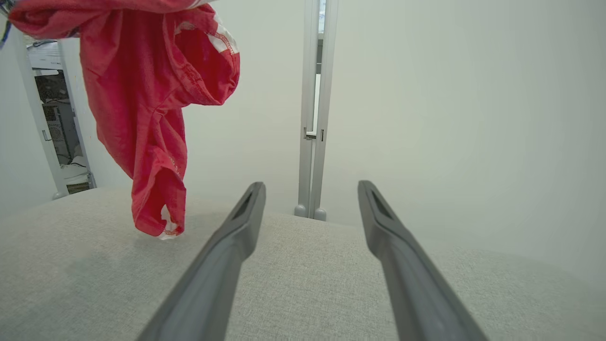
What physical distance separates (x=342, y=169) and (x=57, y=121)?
192.5 centimetres

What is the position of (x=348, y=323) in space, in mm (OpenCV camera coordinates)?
(51, 169, 254)

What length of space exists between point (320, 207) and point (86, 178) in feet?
3.800

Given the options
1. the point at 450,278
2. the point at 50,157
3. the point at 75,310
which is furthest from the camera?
the point at 50,157

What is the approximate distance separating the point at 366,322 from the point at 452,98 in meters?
0.568

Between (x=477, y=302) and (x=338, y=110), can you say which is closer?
(x=477, y=302)

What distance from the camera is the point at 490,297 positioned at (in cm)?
30.0

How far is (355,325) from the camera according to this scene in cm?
25.2

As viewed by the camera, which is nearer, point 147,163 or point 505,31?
point 147,163

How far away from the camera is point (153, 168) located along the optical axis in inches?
10.87

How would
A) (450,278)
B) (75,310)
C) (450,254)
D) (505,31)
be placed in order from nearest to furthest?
(75,310)
(450,278)
(450,254)
(505,31)

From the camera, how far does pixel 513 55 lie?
1.703 feet

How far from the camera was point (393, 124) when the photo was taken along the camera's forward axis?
2.088 ft

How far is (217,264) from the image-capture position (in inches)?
2.71

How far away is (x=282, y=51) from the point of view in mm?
655

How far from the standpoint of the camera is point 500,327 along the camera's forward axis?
25.6 centimetres

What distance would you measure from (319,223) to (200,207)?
0.249 metres

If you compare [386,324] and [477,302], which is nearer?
[386,324]

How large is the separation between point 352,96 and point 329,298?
52.0 centimetres

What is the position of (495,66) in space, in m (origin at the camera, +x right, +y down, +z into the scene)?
(0.460, -0.247, 0.536)

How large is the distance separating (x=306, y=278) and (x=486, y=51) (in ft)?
2.110

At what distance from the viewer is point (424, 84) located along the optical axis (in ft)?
1.928

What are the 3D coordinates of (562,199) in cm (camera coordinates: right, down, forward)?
(68.2, 7.8, 57.8)
